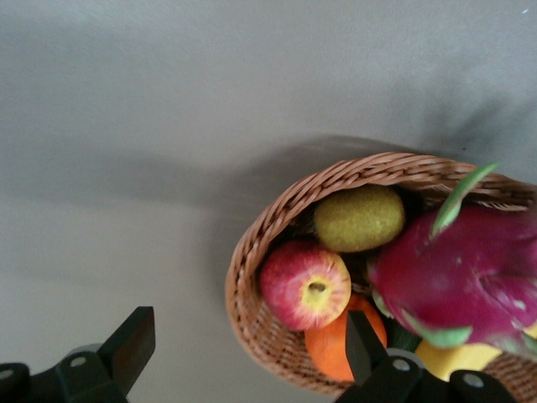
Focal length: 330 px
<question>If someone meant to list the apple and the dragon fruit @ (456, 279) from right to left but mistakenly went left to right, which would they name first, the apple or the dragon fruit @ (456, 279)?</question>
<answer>the apple</answer>
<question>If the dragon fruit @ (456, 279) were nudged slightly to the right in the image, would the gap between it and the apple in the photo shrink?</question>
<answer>no</answer>
